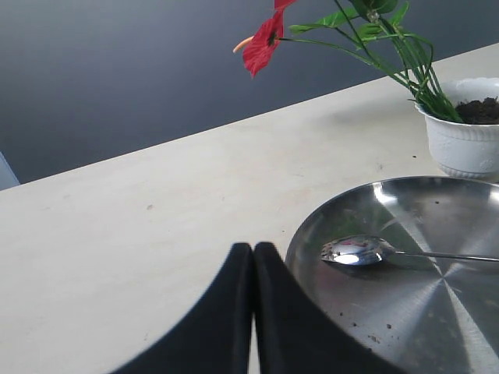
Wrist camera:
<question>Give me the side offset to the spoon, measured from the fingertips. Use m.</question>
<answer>0.099 right</answer>
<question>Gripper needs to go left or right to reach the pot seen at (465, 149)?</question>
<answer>right</answer>
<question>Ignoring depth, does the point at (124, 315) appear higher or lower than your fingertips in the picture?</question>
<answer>lower</answer>
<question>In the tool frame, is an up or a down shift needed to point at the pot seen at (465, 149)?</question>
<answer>down</answer>
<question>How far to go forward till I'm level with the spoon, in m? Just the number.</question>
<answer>0.211</answer>
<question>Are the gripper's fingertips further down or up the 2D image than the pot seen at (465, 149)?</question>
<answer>down</answer>
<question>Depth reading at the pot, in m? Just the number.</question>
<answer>0.420</answer>
